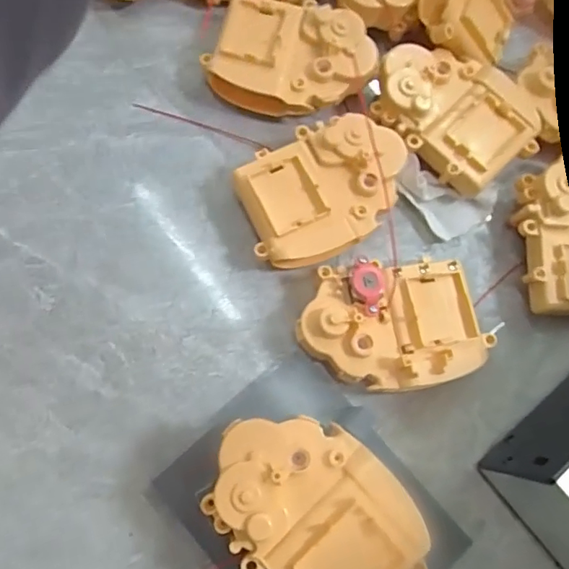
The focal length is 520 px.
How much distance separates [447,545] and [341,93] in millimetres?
268

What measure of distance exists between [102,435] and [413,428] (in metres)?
0.18

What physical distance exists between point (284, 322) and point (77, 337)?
0.12m

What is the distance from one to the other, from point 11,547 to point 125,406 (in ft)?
0.29

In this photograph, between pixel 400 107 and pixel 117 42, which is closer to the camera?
pixel 400 107

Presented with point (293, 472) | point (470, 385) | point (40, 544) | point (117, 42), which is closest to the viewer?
point (293, 472)

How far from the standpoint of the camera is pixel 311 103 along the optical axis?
319 millimetres

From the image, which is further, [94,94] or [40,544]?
[94,94]

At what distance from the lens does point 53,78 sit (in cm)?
33.6

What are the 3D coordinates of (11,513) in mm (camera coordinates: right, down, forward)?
(-145, 121, 276)

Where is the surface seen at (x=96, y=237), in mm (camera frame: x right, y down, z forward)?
(-114, -28, 316)

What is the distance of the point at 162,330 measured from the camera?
0.30m

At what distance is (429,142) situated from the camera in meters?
0.31

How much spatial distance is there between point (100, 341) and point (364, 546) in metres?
0.18

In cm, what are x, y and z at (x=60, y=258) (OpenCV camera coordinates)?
(-13.4, -1.6, 31.1)

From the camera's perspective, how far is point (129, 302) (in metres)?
0.31

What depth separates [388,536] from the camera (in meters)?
0.23

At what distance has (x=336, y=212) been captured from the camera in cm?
29.8

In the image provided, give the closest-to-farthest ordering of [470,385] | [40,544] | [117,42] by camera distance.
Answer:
1. [40,544]
2. [470,385]
3. [117,42]

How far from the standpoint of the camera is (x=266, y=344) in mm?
306

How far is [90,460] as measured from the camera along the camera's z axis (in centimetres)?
28.5

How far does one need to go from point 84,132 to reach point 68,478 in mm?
208

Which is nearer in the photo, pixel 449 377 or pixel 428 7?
pixel 449 377
